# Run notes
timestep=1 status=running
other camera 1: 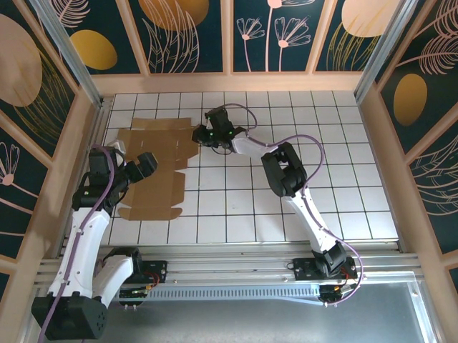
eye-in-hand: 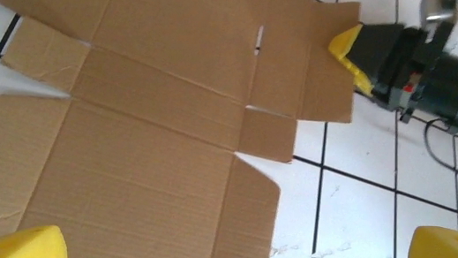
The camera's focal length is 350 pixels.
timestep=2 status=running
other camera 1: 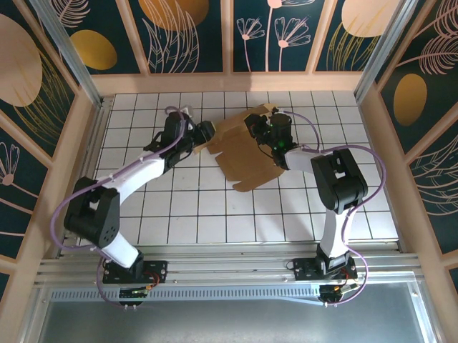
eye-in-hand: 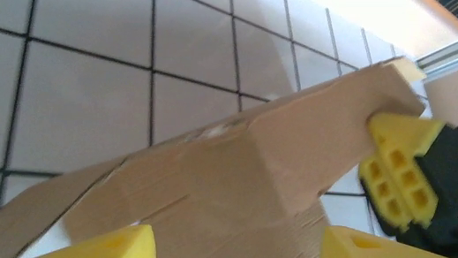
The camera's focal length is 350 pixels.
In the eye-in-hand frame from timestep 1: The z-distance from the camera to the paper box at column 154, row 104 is 0.299 m.
